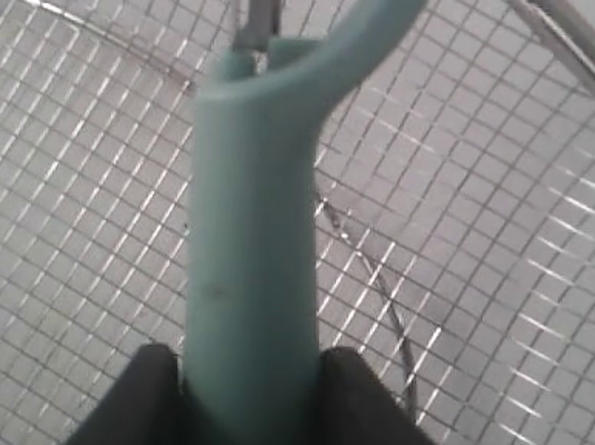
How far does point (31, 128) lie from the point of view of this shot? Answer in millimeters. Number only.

190

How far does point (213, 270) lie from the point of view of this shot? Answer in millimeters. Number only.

102

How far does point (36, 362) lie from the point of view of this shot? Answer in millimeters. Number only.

182

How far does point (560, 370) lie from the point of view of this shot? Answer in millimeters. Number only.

188

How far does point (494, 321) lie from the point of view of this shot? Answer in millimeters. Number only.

183

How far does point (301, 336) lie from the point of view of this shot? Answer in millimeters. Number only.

103

